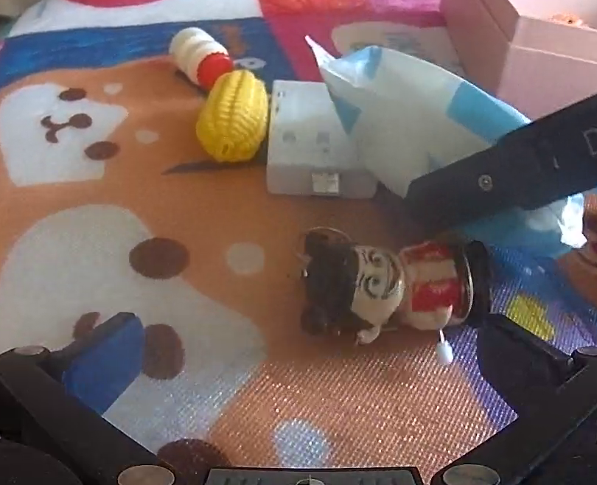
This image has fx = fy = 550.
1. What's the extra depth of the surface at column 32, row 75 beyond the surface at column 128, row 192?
76 mm
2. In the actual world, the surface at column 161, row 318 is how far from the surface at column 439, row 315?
94 mm
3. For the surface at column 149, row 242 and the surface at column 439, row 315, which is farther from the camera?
the surface at column 149, row 242
